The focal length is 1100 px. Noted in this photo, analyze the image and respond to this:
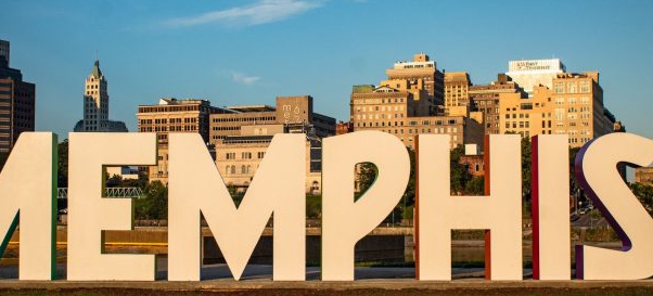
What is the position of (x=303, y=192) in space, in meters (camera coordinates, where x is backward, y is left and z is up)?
(-32.01, 0.68, -1.29)

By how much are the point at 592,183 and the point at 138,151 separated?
13091 millimetres

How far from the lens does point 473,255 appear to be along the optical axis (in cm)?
6809

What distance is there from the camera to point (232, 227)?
3149 cm

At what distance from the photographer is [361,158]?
32024 mm

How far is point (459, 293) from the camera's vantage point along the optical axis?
3075 cm

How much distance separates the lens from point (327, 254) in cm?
3180

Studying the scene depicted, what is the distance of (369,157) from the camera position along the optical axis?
105ft

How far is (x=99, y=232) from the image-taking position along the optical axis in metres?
31.5

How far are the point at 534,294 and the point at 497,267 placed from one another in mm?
1942

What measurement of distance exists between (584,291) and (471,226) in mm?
3613

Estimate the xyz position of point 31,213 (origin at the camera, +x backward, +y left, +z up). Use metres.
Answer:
(-31.59, 8.49, -1.88)

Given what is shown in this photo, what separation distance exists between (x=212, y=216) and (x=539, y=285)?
9.56 metres

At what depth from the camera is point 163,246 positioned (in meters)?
78.7

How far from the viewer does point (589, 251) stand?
3277cm

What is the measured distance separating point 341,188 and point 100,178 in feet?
22.8

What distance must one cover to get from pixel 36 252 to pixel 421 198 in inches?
445

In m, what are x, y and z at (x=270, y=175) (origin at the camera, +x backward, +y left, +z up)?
(-31.77, 1.61, -0.78)
